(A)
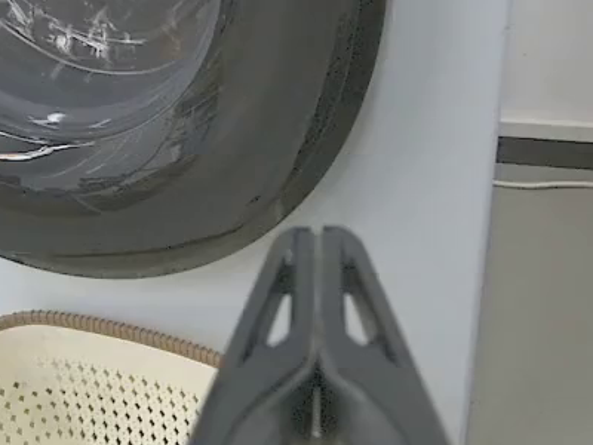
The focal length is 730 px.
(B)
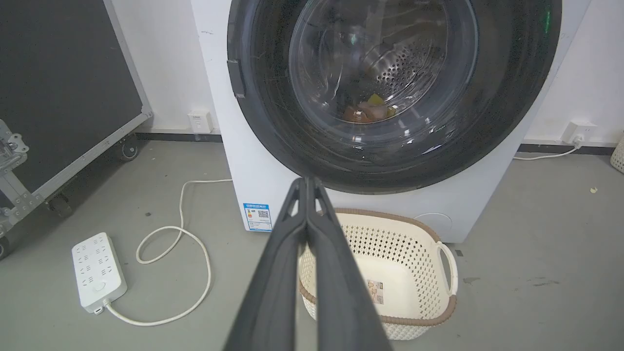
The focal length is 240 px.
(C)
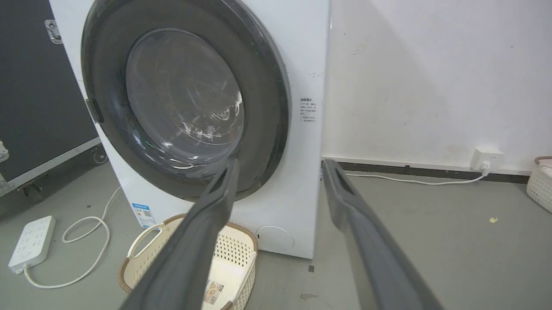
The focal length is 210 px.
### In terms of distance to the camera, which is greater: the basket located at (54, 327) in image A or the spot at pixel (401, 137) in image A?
basket located at (54, 327) in image A

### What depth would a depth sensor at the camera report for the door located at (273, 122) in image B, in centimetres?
45.0

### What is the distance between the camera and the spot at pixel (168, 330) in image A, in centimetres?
62.3

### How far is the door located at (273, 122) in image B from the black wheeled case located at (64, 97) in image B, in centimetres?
78.7

